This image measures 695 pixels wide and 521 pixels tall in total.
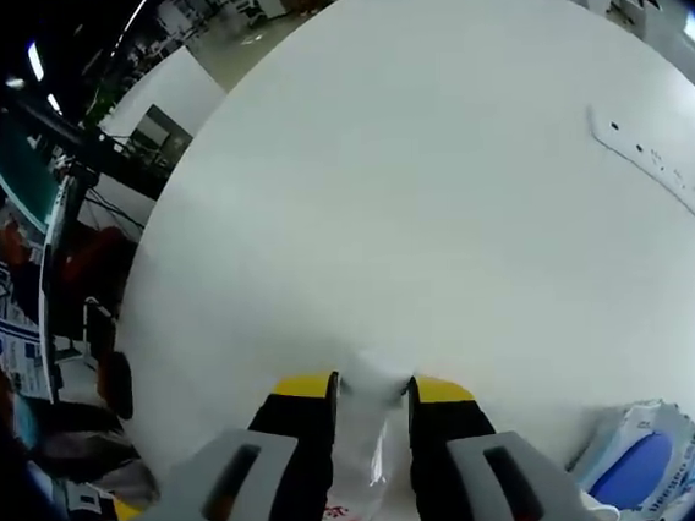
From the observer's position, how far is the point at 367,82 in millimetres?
211

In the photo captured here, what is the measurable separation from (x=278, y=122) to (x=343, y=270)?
0.177 m

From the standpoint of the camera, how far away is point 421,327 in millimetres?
141

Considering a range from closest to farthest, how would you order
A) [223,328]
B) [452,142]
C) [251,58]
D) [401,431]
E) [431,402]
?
[431,402] < [401,431] < [452,142] < [223,328] < [251,58]

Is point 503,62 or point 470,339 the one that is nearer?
point 470,339

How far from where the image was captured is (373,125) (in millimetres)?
191

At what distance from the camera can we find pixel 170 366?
20.2 cm

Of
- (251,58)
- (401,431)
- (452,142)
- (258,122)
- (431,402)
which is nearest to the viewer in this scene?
(431,402)

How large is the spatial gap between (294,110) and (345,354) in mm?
232

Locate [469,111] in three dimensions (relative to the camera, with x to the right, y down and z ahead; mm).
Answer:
(96, -122, 167)

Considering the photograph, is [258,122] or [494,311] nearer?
[494,311]

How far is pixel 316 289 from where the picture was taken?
16.9 cm

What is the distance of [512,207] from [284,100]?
0.251 metres

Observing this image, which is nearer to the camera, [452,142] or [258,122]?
[452,142]

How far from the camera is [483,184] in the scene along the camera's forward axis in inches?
5.89

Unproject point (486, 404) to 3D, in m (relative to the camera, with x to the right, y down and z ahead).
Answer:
(0.078, 0.084, 0.116)

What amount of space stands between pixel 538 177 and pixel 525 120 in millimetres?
59

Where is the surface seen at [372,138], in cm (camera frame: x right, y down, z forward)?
(1.8, -9.6, 18.8)

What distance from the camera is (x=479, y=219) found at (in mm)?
145

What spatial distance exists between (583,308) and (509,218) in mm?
78

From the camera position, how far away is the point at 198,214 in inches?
9.26

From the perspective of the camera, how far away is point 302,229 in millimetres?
185

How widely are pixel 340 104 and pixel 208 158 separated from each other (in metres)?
0.169
